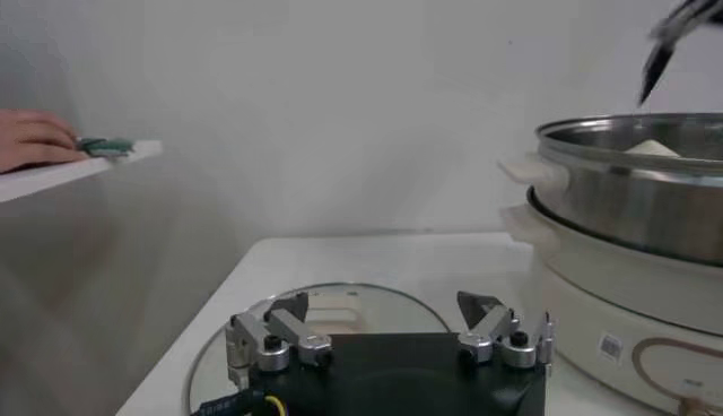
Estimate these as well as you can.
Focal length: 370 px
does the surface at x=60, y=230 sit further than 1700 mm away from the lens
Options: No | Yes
No
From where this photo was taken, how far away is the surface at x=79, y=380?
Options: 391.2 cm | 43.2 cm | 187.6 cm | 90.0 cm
90.0 cm
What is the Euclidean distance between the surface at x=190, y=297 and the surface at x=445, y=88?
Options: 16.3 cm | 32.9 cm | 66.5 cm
66.5 cm
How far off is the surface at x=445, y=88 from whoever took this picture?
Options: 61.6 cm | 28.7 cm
61.6 cm
